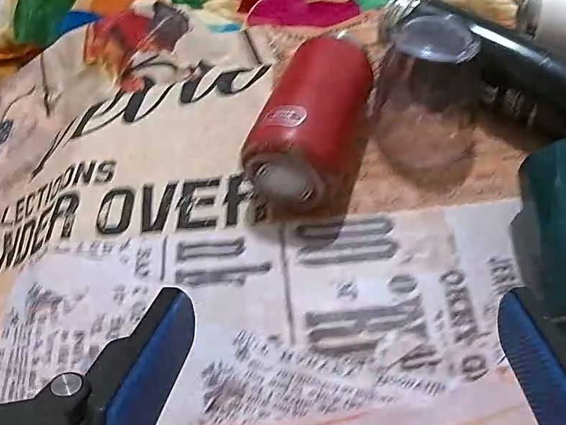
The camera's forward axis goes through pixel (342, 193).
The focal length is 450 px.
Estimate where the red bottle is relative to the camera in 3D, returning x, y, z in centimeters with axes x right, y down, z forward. [-2.5, -1.4, 23.2]
